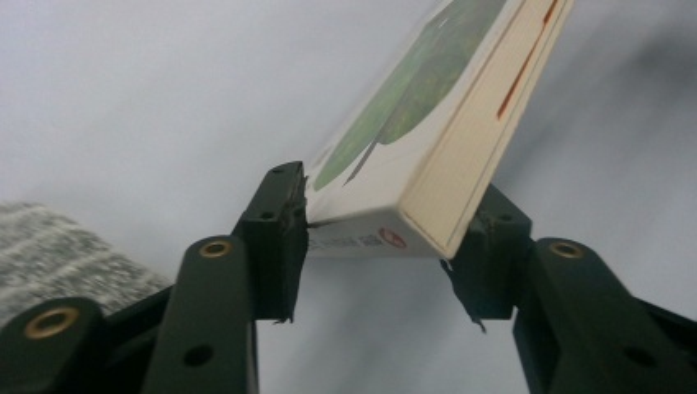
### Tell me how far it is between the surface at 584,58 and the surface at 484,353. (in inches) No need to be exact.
roughly 8 in

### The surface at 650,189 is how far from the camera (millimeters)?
roughly 201 mm

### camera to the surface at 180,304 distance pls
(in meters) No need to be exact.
roughly 0.06 m

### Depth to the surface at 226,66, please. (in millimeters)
roughly 231 mm

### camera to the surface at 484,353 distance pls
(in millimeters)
roughly 166 mm

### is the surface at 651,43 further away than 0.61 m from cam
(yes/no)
no

